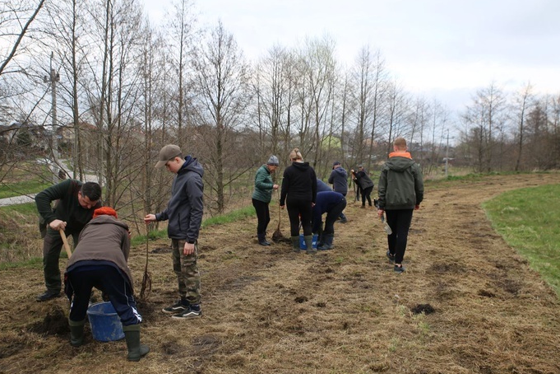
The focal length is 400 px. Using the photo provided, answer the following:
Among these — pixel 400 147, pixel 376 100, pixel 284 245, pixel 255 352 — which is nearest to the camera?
pixel 255 352

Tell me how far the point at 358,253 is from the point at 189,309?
13.2ft

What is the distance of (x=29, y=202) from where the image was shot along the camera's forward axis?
18.9 metres

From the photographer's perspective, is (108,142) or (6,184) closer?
(6,184)

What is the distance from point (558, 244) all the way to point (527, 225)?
271cm

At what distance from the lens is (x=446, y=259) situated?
22.8 feet

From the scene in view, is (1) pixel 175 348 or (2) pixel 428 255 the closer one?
(1) pixel 175 348

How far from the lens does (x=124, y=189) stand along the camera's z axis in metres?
11.8

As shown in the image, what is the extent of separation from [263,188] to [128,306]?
4.78 m

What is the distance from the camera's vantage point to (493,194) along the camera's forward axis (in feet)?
61.5

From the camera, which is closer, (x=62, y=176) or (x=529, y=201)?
(x=62, y=176)

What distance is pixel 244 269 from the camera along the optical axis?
6.44 metres

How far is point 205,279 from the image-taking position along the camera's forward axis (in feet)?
19.3

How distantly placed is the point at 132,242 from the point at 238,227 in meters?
2.72

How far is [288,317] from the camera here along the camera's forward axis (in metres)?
4.39

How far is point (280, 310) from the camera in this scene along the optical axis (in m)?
4.63

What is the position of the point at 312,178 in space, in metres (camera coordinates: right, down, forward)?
(0.60, -0.16, 7.26)

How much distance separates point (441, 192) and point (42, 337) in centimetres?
2058

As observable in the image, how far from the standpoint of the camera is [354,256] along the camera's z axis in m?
7.29

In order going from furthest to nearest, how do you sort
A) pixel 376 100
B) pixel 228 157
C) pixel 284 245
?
pixel 376 100
pixel 228 157
pixel 284 245

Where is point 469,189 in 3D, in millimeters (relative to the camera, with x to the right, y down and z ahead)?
(10798, 122, 22470)

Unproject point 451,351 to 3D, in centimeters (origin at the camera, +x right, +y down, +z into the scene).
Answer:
(156, 149, 356)

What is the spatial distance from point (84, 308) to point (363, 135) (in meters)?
23.4
